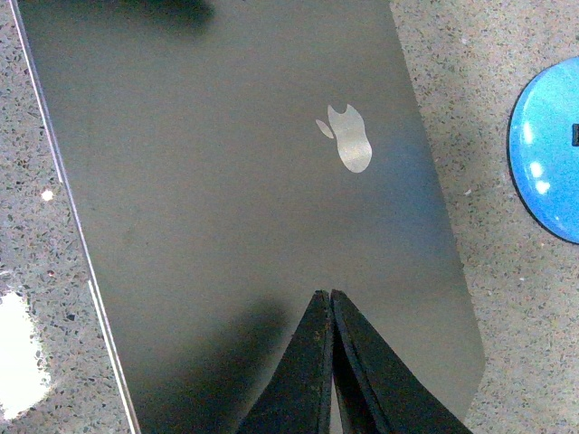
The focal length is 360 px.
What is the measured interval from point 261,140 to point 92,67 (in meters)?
0.048

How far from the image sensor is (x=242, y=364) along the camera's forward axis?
0.095 metres

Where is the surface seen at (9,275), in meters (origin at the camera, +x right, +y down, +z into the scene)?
(-0.146, 0.028, 0.186)

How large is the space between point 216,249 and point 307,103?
0.066 metres

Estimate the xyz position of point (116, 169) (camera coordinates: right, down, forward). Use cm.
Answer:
(-4.1, -1.2, 8.5)

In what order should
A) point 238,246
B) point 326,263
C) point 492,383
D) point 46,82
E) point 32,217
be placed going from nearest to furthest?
point 46,82, point 238,246, point 326,263, point 32,217, point 492,383

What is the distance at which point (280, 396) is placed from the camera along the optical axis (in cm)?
6.2

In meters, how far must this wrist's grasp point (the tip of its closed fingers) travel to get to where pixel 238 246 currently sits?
0.027

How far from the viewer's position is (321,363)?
7.0 cm

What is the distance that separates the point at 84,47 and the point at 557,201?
0.285 metres

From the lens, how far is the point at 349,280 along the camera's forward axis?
0.429 ft

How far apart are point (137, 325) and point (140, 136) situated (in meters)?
0.046

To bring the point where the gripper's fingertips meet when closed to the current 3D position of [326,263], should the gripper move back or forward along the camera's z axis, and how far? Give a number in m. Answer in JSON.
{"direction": "forward", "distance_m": 0.022}

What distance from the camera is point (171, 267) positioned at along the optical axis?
8.8 cm

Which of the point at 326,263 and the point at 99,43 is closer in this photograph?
the point at 99,43

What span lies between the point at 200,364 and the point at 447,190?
0.211 meters

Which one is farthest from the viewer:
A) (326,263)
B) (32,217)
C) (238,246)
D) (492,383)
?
(492,383)

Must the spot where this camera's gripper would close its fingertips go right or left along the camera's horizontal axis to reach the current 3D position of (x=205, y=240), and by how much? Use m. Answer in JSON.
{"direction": "left", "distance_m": 0.030}

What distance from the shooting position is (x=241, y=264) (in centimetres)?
10.0

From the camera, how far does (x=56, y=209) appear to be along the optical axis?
193 mm

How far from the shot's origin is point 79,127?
0.082 m

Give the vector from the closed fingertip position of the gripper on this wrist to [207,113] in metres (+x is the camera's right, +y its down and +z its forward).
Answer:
(-0.031, -0.053, 0.001)

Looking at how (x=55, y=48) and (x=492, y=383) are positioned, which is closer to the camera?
(x=55, y=48)

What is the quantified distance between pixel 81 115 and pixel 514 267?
0.274m

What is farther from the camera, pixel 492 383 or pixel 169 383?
pixel 492 383

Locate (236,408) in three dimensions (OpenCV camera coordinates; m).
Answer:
(-0.014, 0.048, 0.091)

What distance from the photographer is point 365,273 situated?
13.9cm
